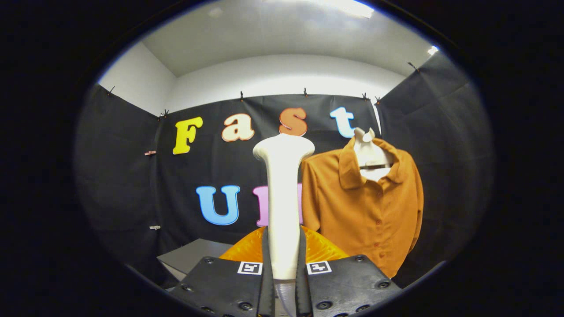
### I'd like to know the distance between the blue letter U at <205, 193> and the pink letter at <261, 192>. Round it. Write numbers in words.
Thirty-eight centimetres.

